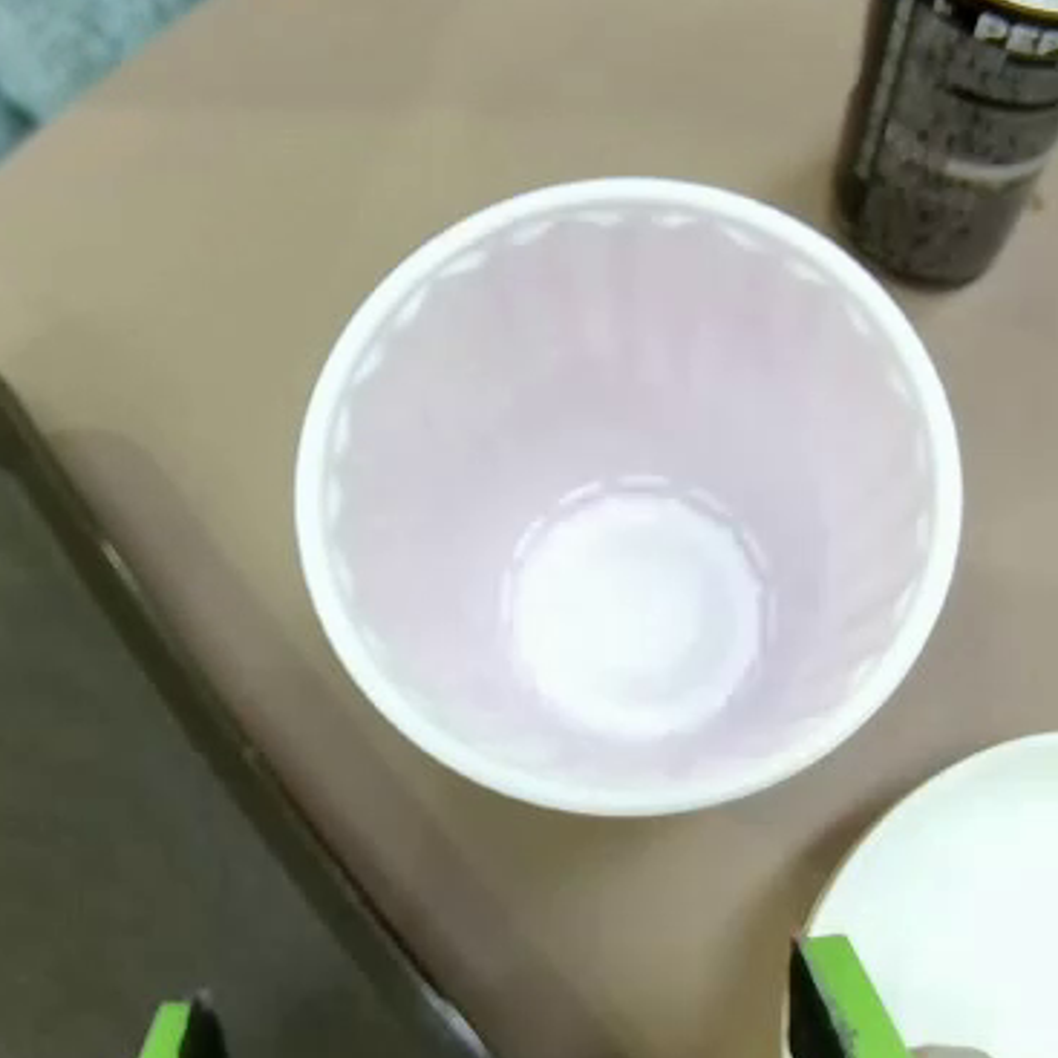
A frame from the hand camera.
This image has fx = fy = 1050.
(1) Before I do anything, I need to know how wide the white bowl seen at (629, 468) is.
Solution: 94 mm
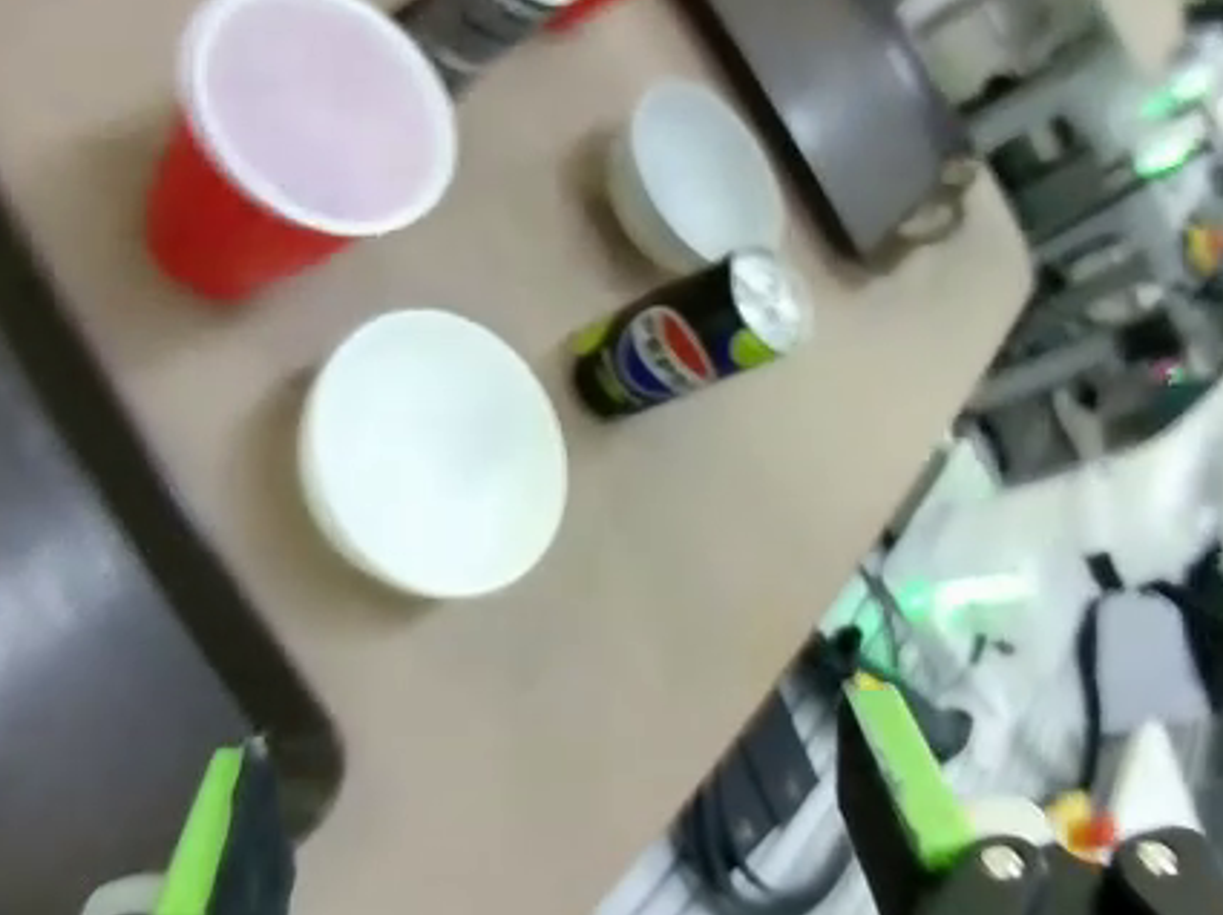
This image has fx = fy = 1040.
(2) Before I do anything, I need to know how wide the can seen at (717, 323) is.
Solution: 48 mm
